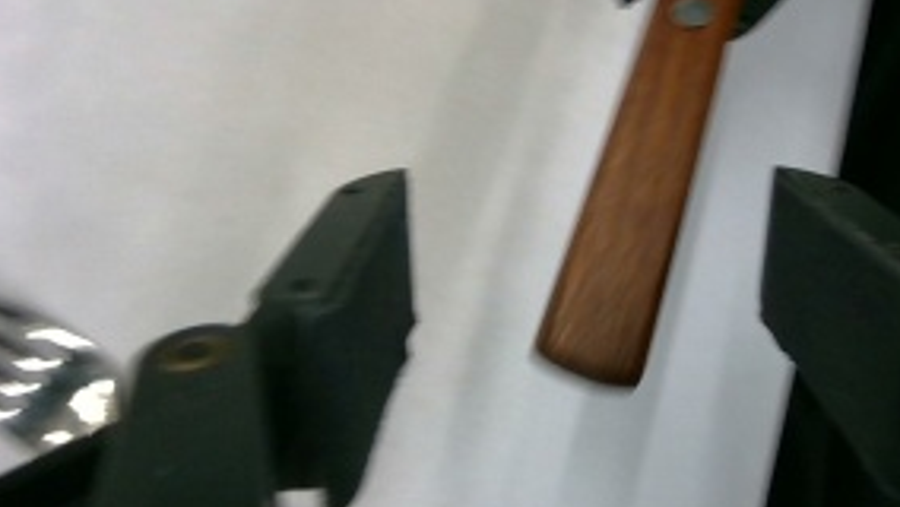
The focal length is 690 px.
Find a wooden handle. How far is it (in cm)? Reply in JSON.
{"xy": [594, 340], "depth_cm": 10.1}
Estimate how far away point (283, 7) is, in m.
0.17
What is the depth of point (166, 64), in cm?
17.0
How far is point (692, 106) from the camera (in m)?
0.11
